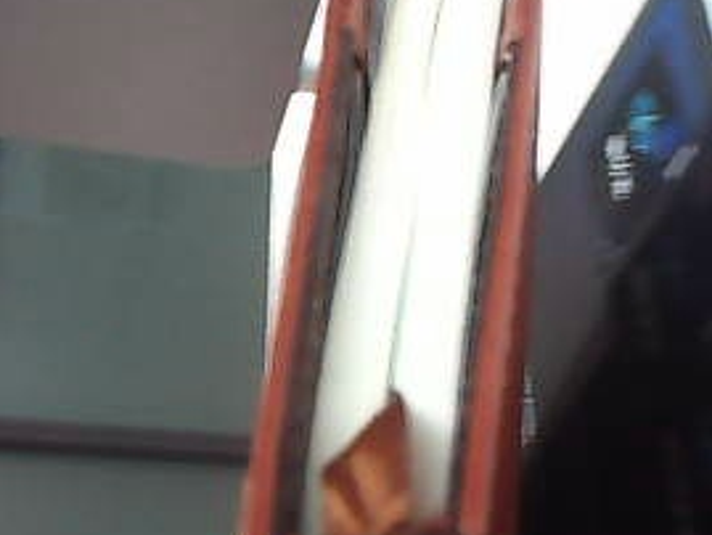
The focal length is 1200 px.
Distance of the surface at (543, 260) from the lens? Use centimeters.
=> 28.9 cm, roughly.
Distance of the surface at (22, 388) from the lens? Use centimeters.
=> 295.6 cm, roughly.
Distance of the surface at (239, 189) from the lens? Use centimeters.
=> 336.9 cm, roughly.
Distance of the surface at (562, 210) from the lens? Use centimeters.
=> 28.0 cm, roughly.
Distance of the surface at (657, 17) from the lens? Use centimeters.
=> 24.1 cm, roughly.
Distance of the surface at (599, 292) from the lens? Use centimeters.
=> 25.4 cm, roughly.
